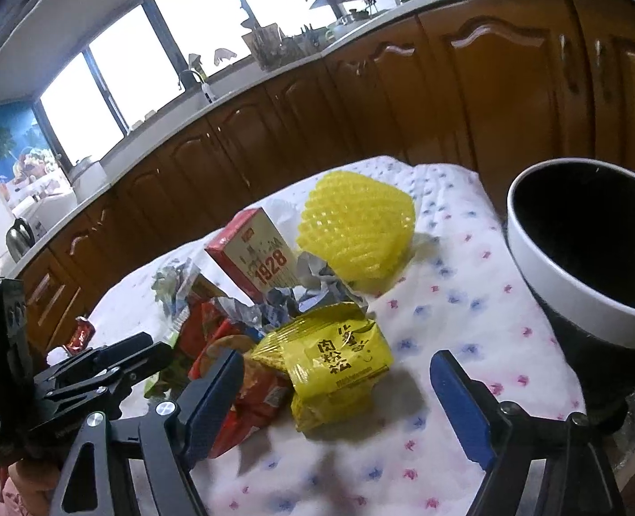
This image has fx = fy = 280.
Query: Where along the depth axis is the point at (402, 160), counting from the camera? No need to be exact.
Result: roughly 115 cm
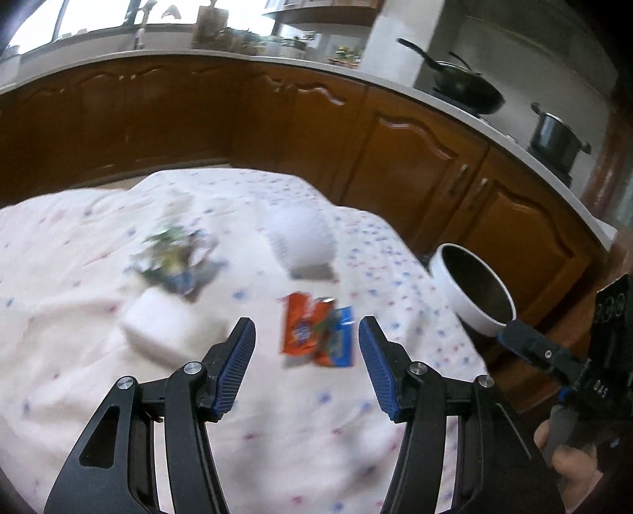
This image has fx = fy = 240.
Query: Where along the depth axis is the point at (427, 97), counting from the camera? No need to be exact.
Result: roughly 52 cm
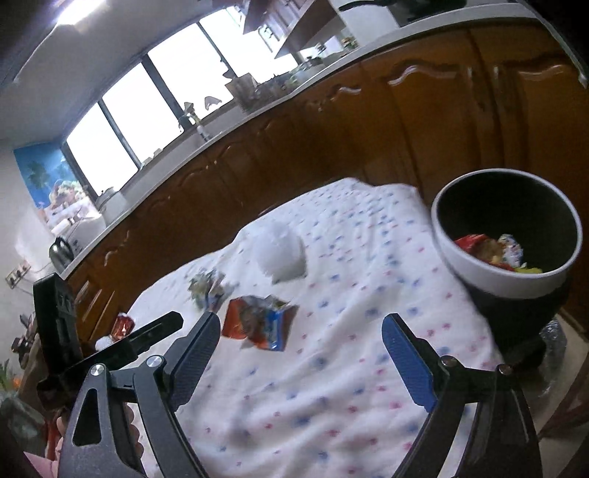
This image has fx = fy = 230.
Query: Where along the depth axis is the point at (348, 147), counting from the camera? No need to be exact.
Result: roughly 112 cm
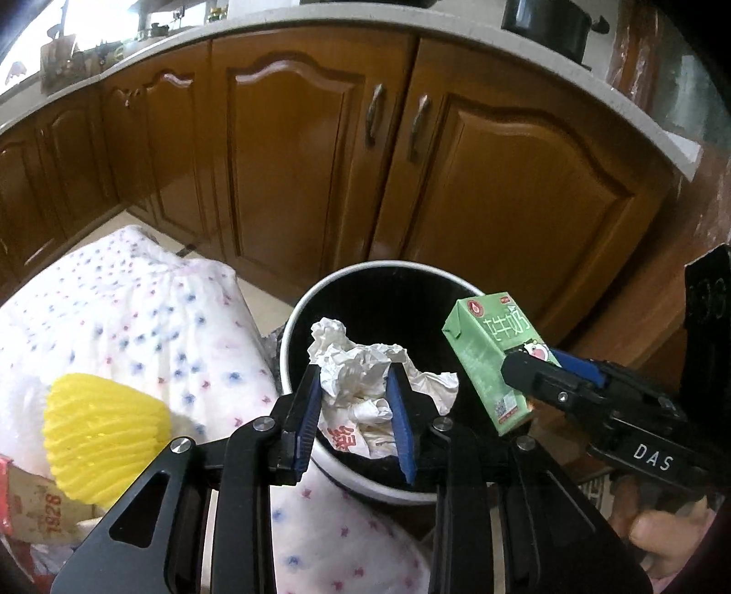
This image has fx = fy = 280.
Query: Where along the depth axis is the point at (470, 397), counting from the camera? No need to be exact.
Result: roughly 25 cm
